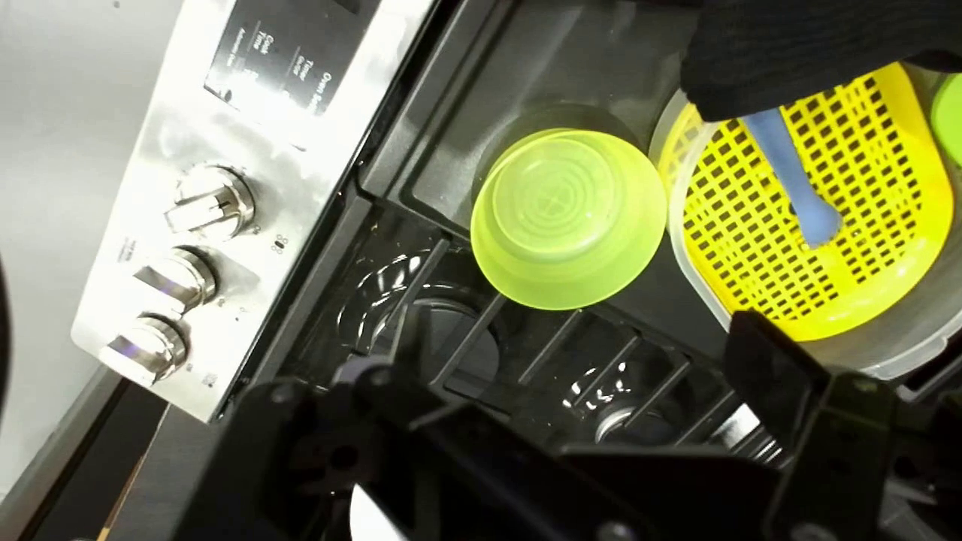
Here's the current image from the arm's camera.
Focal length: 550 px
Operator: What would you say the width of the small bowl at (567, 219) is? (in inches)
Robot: 4.6 inches
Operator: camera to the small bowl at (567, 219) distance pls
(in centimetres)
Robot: 37.0 centimetres
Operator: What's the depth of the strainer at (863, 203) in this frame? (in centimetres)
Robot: 36.6 centimetres
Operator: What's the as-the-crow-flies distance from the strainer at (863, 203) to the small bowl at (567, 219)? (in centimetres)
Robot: 19.7 centimetres
